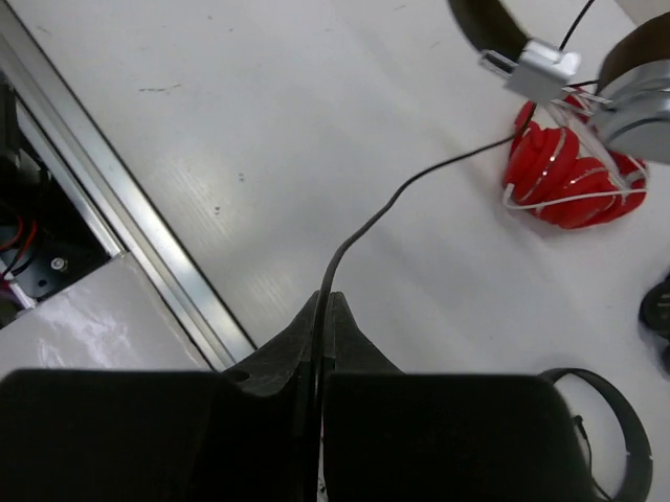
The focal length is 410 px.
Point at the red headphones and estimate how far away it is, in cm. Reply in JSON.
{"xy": [561, 185], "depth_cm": 41.5}
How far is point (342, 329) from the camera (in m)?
0.104
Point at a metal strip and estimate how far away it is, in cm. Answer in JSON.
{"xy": [47, 98], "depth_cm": 38.9}
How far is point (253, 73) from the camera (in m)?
0.441
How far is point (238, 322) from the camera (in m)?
0.380
